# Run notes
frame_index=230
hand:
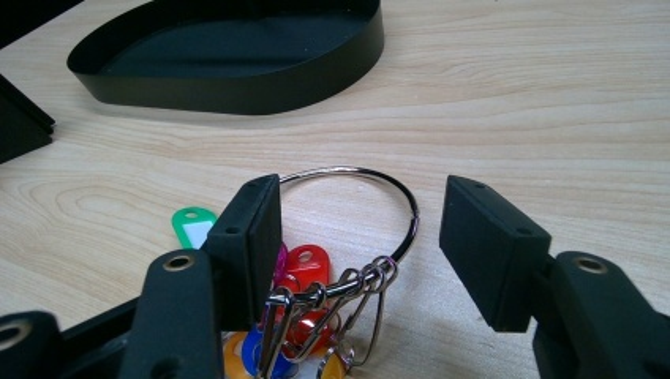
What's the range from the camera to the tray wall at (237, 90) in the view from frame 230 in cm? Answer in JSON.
{"value_cm": 22.1}
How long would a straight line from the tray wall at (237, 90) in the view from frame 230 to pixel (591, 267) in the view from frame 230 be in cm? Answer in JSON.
{"value_cm": 20.7}
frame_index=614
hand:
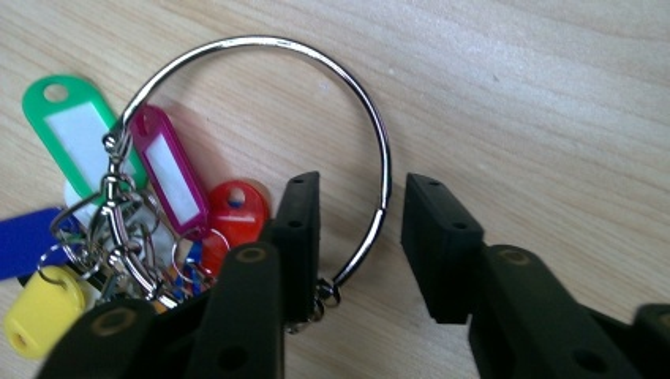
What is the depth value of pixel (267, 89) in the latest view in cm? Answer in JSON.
{"value_cm": 11.4}
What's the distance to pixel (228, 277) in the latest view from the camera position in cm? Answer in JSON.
{"value_cm": 6.3}
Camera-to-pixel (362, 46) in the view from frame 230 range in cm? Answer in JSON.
{"value_cm": 22.4}
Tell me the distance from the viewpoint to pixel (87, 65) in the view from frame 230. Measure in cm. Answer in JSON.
{"value_cm": 32.8}
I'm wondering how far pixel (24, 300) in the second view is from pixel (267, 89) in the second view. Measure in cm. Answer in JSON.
{"value_cm": 11.0}
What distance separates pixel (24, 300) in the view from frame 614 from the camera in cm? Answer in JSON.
{"value_cm": 11.7}
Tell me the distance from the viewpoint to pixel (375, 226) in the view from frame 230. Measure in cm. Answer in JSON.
{"value_cm": 15.5}
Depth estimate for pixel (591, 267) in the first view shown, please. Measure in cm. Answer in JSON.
{"value_cm": 6.6}
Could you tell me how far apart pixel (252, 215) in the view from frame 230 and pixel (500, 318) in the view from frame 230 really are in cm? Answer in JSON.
{"value_cm": 6.0}
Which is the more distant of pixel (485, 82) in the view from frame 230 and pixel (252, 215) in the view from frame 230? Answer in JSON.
{"value": "pixel (485, 82) in the view from frame 230"}
